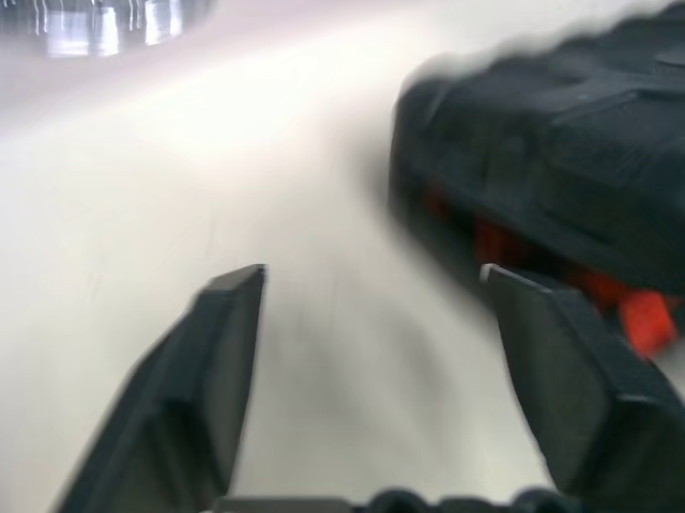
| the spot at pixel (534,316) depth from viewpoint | 8.0 centimeters |
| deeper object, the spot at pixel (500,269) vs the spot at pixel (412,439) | The spot at pixel (412,439) |
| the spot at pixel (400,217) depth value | 19.0 centimeters |
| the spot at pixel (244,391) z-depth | 8.1 centimeters |
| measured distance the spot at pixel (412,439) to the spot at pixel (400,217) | 9.6 centimeters |
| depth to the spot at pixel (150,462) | 6.2 centimeters |
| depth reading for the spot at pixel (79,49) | 29.2 centimeters |
